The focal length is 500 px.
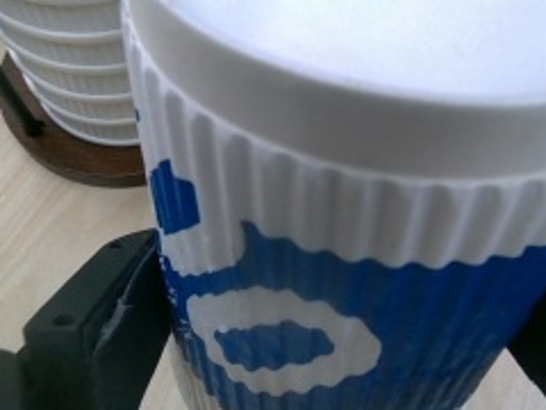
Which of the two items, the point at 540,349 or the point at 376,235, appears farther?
the point at 540,349

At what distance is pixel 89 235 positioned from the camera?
205 millimetres

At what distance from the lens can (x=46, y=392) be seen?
6.7 centimetres

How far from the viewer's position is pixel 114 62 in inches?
6.70

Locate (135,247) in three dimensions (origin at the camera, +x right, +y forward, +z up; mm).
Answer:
(-25, 90, -8)

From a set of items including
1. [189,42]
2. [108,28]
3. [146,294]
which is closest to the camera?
[189,42]

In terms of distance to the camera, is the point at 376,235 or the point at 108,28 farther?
the point at 108,28

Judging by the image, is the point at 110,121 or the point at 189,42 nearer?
the point at 189,42

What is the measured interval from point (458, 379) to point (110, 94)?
15.5 cm

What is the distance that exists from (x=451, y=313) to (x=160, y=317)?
0.186 ft

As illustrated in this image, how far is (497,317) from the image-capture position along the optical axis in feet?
0.198

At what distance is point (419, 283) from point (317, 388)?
2.6 centimetres

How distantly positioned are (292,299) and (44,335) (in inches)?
1.34

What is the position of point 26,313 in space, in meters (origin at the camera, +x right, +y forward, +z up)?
(-0.095, 0.190, -0.042)

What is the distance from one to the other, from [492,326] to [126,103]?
0.526 feet

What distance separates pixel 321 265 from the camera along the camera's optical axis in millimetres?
52

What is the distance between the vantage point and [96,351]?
2.70 inches

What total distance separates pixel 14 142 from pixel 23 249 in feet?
0.171

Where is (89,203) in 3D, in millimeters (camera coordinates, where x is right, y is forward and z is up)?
(-78, 212, 0)

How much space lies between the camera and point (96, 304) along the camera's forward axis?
7.2 cm

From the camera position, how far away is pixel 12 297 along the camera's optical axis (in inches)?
7.55

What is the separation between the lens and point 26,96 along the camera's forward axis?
0.217m

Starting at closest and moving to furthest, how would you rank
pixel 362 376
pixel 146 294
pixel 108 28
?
pixel 362 376
pixel 146 294
pixel 108 28
